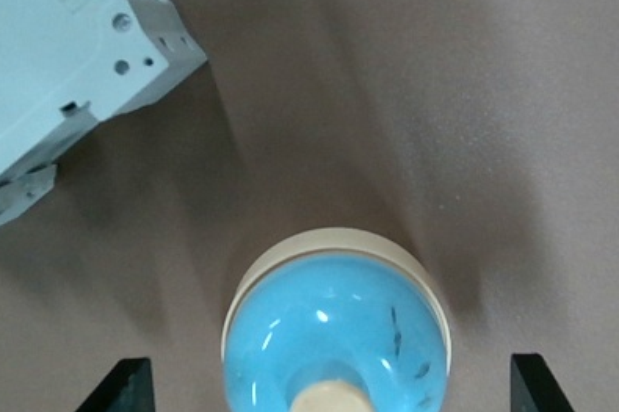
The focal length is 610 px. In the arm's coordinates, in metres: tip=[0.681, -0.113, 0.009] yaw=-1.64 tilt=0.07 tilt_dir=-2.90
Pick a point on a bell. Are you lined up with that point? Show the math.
Bell: pixel (339, 372)
Going straight down, the gripper lands at: (331, 365)
Gap right in the image ≈ 0.003 m
Gap up in the image ≈ 0.012 m
Image right, in the arm's axes = (cos(yaw), sin(yaw)) = (cos(-1.64), sin(-1.64)) = (-0.069, -0.998)
Image up, in the arm's axes = (-sin(yaw), cos(yaw)) = (0.998, -0.069)
Move = gap right × image right + gap up × image up = 0.003 × (-0.069, -0.998) + 0.012 × (0.998, -0.069) = (0.012, -0.004) m
Target = tip + move = (0.681, -0.113) + (0.012, -0.004) = (0.693, -0.117) m
Distance to move = √(0.012² + (-0.004)²) = 0.013 m
Lined up (within 0.02 m)? 0.013 < 0.02, so yes
